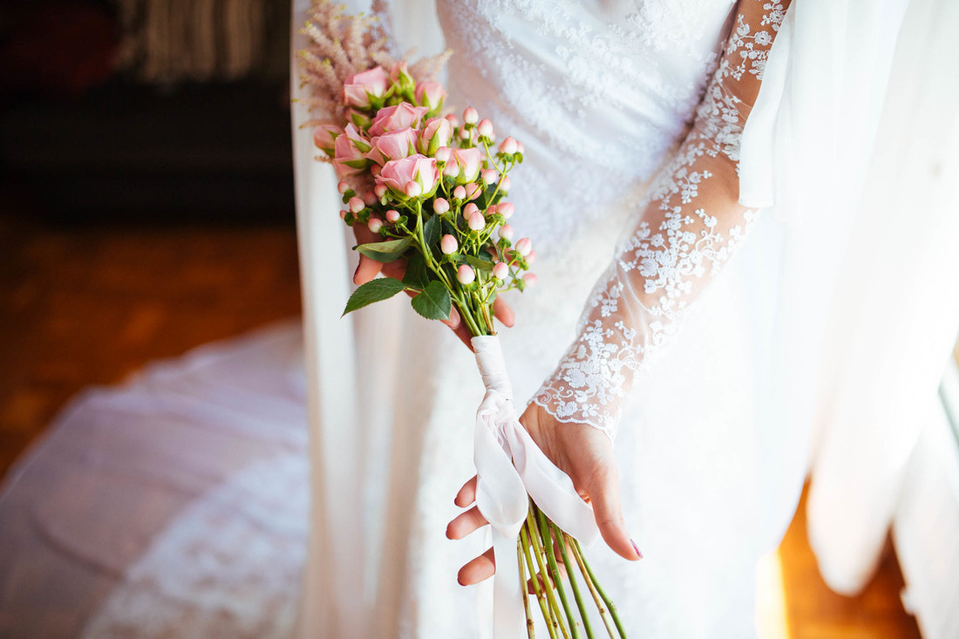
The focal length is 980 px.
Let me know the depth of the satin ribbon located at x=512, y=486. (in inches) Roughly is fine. 25 in
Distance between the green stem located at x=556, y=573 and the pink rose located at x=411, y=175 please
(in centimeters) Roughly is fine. 27 cm
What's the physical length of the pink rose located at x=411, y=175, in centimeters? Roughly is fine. 4 cm
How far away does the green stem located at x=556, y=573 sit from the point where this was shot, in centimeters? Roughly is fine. 62 cm
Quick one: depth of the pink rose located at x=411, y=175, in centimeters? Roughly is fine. 61 cm
